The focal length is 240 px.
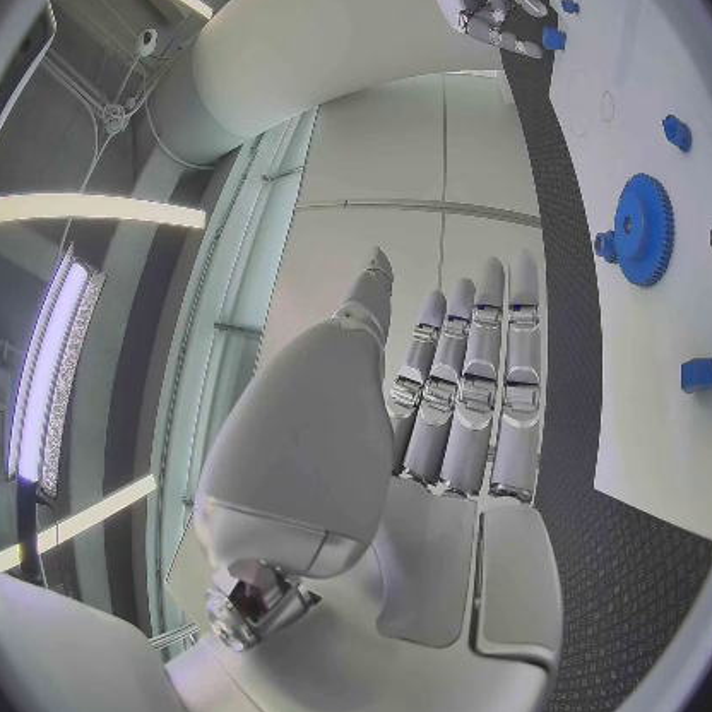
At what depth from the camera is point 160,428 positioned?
1.40 meters

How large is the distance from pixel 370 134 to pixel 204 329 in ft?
5.94

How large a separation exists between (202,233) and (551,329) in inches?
80.96

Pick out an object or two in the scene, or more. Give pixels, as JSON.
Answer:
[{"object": "gear", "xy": [639, 230]}]

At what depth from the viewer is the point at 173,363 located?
1490mm

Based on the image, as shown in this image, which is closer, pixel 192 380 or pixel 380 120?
pixel 380 120

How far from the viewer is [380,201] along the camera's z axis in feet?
3.42

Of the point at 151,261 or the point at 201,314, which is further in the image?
the point at 201,314

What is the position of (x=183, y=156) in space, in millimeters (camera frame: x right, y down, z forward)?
(-1321, -1201, 1211)

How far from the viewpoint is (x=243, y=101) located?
0.99m

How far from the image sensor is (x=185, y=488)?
1.72 m

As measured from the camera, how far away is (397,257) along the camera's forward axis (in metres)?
0.99

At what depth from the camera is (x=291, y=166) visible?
1925 mm

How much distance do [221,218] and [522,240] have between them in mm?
2238

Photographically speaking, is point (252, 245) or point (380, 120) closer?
point (380, 120)

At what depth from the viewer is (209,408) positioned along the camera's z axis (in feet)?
6.26

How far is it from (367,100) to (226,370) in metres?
2.07

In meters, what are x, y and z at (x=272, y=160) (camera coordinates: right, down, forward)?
(-0.899, -1.682, 2.044)
